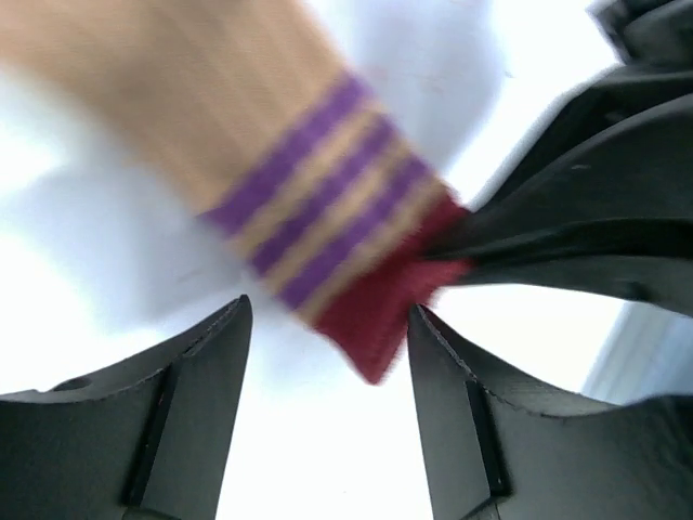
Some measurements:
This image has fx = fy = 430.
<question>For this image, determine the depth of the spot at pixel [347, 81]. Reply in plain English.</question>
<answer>From the viewpoint of this photo, the spot at pixel [347, 81] is 0.16 meters away.</answer>
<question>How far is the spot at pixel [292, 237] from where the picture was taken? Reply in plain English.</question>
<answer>The distance between the lens and the spot at pixel [292, 237] is 0.16 meters.</answer>
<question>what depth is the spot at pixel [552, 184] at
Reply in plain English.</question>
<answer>The depth of the spot at pixel [552, 184] is 0.10 meters.</answer>
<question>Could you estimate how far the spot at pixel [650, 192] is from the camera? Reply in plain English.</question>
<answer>The camera sees the spot at pixel [650, 192] at a depth of 0.08 meters.</answer>
